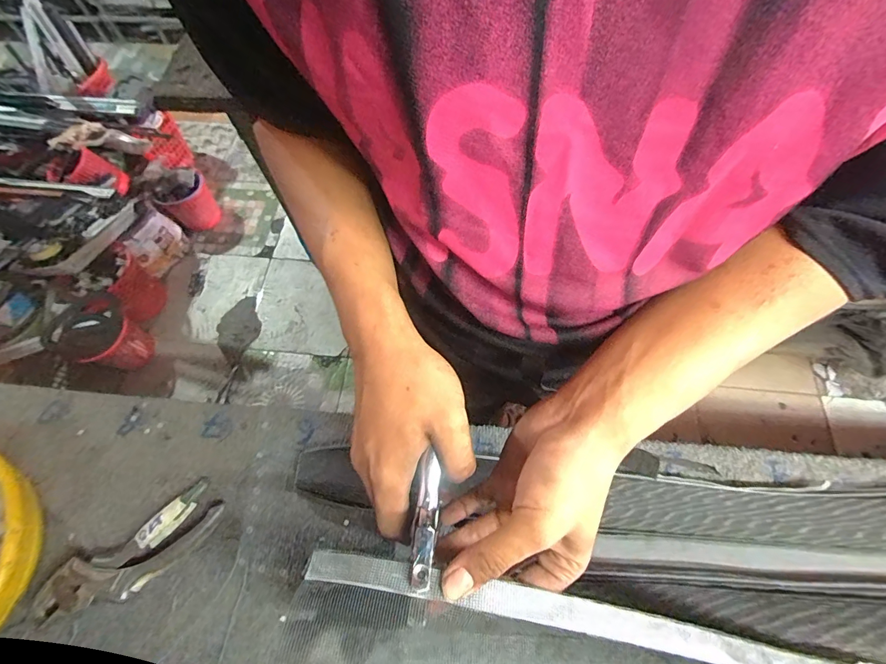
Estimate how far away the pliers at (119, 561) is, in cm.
39.8
